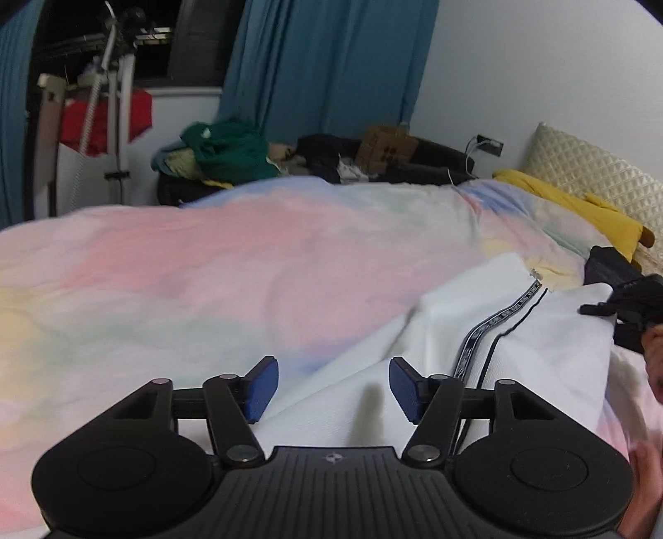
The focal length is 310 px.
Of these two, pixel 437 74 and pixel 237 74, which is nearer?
pixel 237 74

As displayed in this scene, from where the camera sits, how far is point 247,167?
43.48 inches

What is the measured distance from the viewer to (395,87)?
1.785 meters

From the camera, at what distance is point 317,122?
164.9cm

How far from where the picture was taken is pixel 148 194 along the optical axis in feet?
4.695

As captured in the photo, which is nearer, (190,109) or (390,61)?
(190,109)

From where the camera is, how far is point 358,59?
1.519 meters

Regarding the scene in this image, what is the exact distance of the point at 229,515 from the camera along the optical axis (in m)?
0.043

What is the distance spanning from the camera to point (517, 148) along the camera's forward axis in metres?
1.500

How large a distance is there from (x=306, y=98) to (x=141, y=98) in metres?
0.946

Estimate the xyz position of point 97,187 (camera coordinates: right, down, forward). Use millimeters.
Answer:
(-1171, -513, 1176)

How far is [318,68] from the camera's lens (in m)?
1.441

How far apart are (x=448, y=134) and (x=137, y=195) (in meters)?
2.031

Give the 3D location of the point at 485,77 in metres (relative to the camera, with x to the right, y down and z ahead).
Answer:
(1.035, -1.406, 1.511)

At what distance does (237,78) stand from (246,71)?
0.055 meters

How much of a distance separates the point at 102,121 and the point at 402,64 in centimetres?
188.0

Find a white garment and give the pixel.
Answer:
(510, 357)

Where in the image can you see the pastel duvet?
(207, 270)
